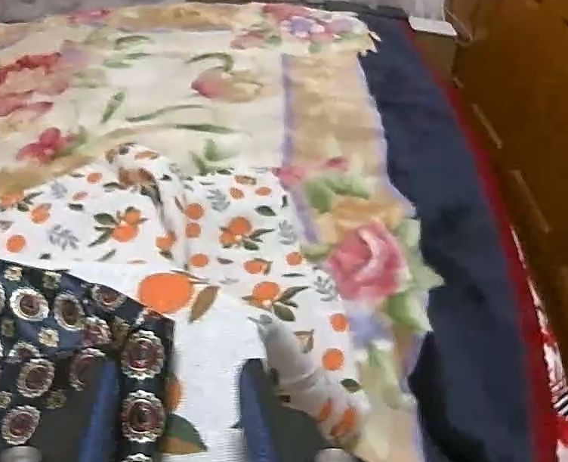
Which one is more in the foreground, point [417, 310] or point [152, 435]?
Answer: point [152, 435]
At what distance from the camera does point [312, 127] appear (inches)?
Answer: about 29.2 inches
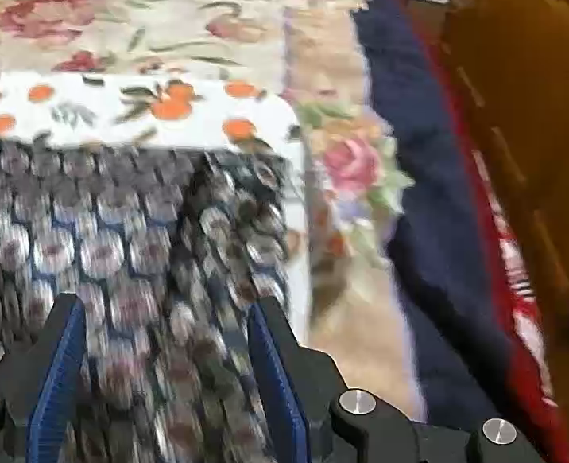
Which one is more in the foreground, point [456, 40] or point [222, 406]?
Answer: point [222, 406]
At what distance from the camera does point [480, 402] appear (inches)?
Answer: about 19.0 inches
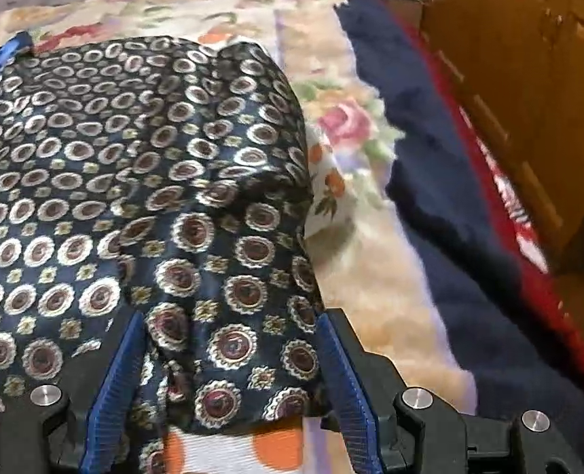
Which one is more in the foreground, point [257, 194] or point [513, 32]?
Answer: point [257, 194]
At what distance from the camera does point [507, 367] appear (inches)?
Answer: about 15.3 inches
